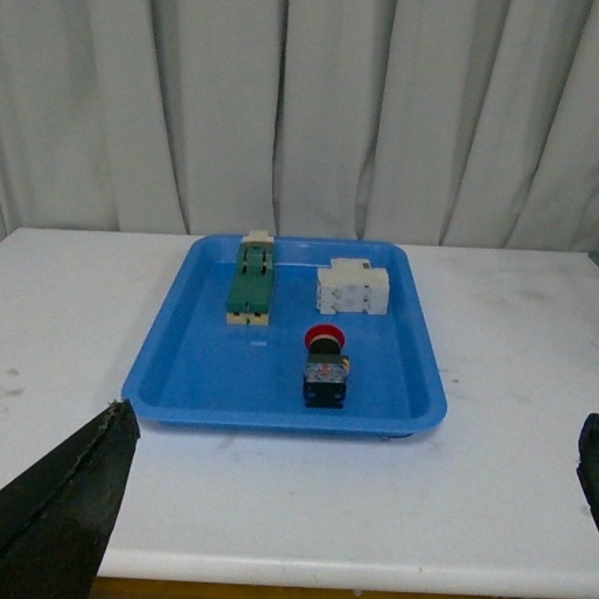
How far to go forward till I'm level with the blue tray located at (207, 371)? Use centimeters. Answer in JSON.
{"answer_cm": 33.5}
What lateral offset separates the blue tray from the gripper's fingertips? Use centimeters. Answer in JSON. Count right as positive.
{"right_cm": -9.5}
